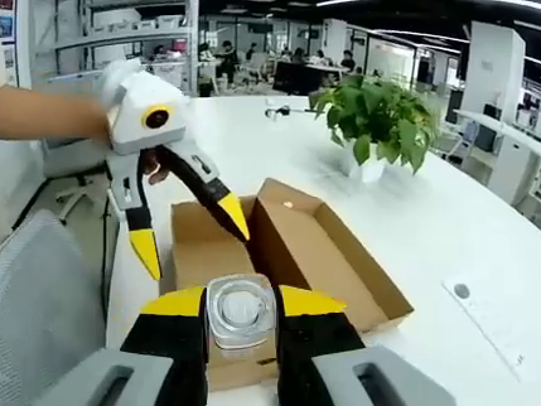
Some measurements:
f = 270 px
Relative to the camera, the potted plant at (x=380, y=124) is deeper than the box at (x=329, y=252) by 15.8 centimetres.
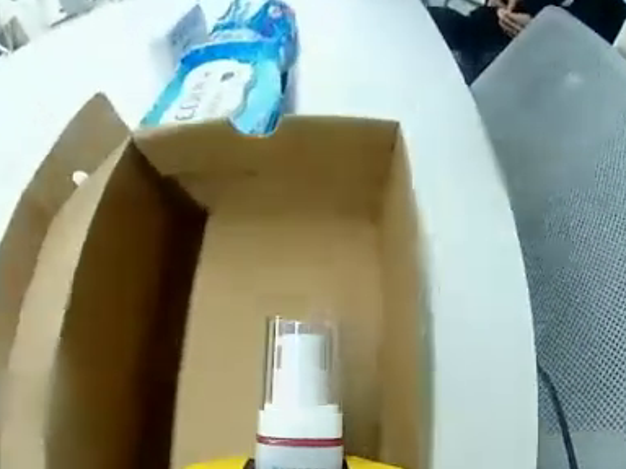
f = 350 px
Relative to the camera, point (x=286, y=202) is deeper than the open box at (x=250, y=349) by 3.3 centimetres.
